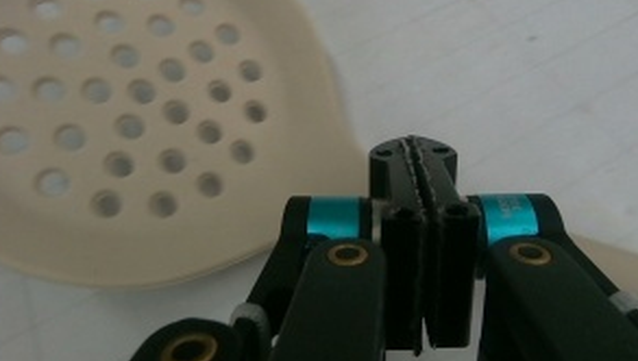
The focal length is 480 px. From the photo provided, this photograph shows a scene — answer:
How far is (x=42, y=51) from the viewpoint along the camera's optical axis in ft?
0.432

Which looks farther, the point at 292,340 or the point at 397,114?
the point at 397,114

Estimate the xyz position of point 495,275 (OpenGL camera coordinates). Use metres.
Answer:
(0.025, -0.014, -0.066)

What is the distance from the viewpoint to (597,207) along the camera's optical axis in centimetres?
12.5

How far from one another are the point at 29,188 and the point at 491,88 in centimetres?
12.9

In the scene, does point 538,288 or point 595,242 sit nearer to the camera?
point 538,288

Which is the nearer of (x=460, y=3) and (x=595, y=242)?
(x=595, y=242)

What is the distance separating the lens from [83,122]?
116mm

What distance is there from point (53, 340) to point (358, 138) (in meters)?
0.097

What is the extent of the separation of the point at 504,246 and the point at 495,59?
0.337 feet

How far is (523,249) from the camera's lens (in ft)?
0.225

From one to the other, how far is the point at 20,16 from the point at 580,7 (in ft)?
0.579

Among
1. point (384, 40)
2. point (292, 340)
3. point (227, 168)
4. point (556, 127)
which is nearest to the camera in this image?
point (292, 340)

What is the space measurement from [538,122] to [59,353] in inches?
5.75

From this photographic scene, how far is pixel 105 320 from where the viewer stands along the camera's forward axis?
5.04 inches

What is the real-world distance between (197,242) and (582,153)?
0.360 ft

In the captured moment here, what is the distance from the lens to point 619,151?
0.433 ft

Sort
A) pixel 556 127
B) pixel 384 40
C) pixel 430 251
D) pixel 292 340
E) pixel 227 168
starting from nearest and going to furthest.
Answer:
1. pixel 292 340
2. pixel 430 251
3. pixel 227 168
4. pixel 556 127
5. pixel 384 40

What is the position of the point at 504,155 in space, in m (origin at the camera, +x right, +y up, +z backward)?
(0.055, 0.007, -0.136)

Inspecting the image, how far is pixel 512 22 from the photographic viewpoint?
15.9cm

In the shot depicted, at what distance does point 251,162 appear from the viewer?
115 mm

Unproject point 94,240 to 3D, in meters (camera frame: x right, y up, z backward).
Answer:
(-0.050, -0.013, -0.112)

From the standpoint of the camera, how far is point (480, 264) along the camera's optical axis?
0.250 feet
